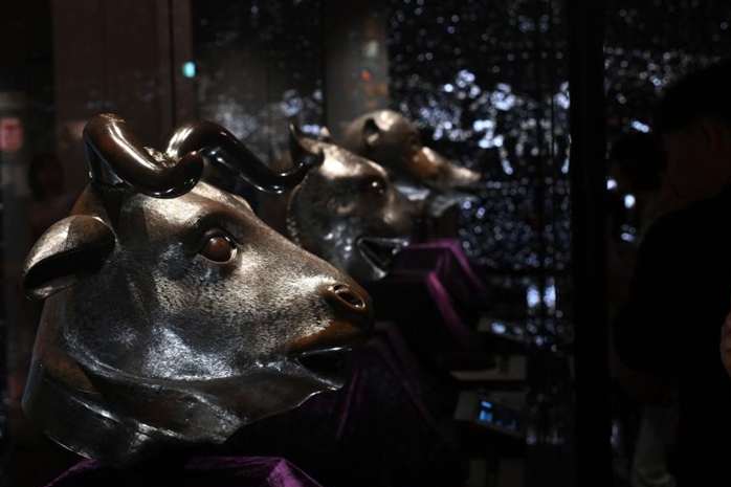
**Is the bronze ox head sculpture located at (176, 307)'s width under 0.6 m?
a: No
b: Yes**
b

